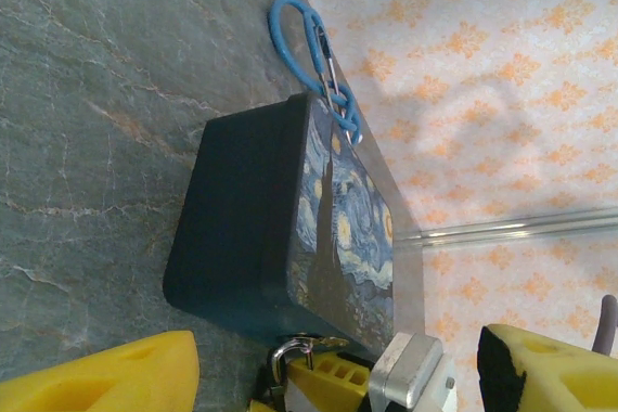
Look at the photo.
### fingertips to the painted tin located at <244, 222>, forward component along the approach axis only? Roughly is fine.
Still 12 cm.

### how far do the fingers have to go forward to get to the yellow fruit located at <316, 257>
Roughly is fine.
I don't see a yellow fruit.

